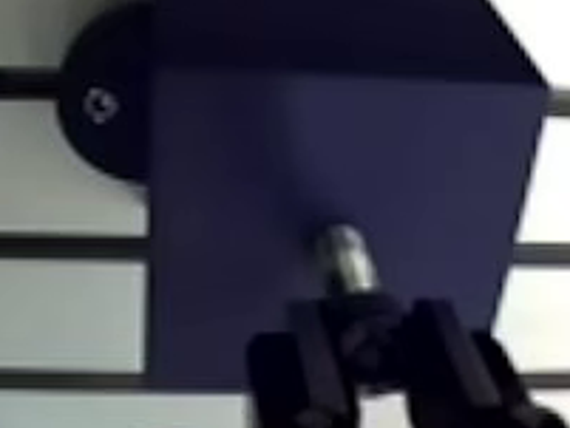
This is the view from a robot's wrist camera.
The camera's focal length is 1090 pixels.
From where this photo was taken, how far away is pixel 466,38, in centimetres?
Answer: Maybe 21.9 cm.
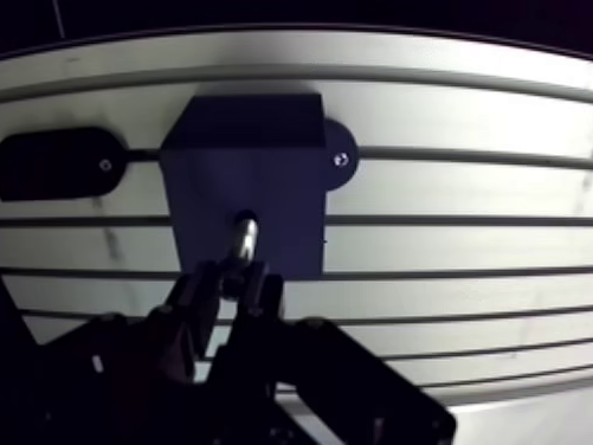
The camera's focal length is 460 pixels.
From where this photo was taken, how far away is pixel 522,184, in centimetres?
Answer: Maybe 28.1 cm.
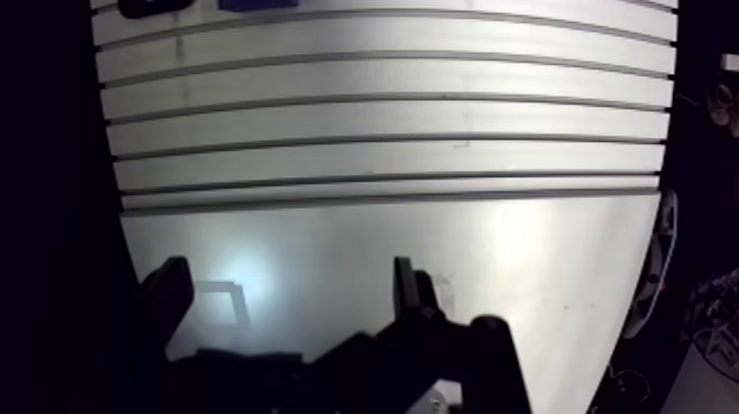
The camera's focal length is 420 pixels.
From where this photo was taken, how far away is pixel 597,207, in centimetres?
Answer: Maybe 53.8 cm.
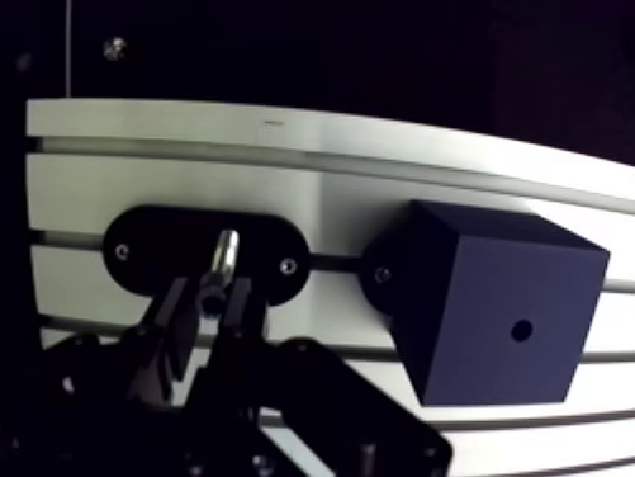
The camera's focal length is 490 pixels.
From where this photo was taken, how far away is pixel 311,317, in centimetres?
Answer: Maybe 25.3 cm.
